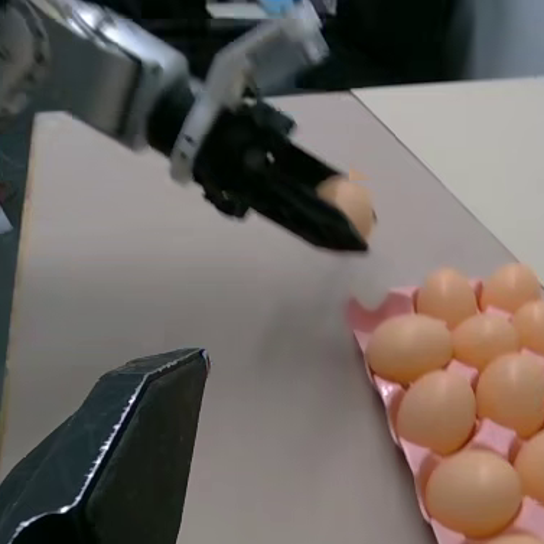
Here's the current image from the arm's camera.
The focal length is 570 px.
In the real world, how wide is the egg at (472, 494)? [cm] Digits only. 4.1
